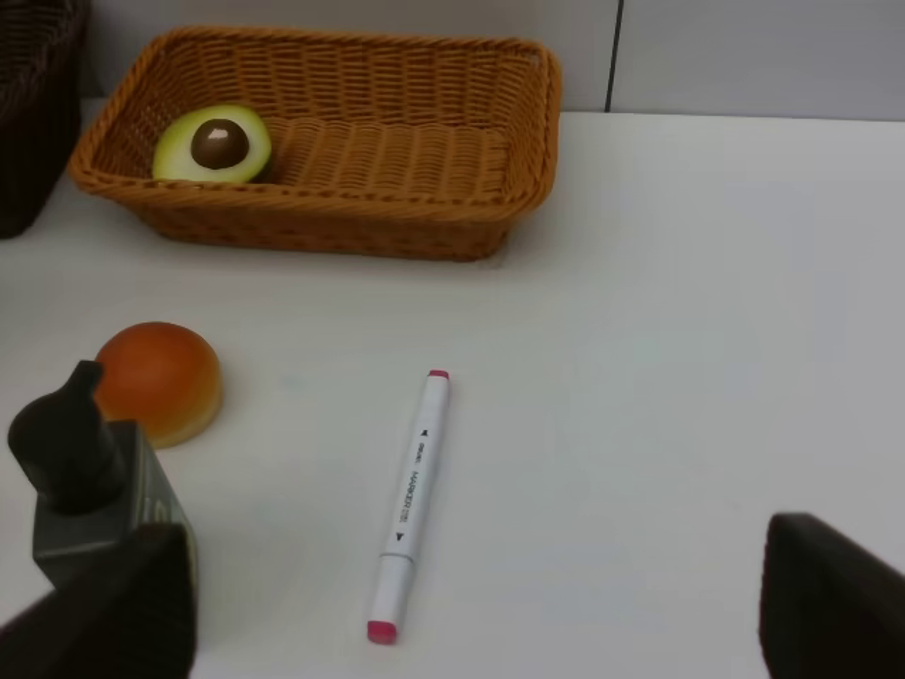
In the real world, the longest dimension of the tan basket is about 11.8 inches.
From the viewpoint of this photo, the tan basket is 19.5 inches away.
